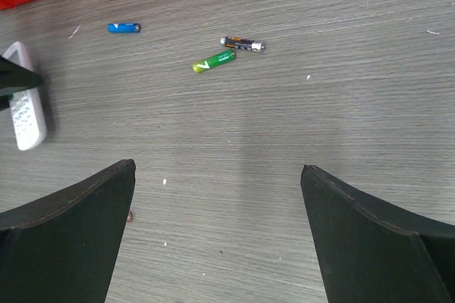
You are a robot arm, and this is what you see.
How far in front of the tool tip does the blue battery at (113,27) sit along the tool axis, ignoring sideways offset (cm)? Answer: 23.3 cm
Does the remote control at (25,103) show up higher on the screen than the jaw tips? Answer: yes
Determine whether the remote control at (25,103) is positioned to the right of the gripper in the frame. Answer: no
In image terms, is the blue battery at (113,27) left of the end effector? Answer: yes
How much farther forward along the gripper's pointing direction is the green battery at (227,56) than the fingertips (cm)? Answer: 15.4 cm
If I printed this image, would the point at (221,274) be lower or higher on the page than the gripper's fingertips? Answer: lower
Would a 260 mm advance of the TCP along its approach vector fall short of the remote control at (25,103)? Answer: no
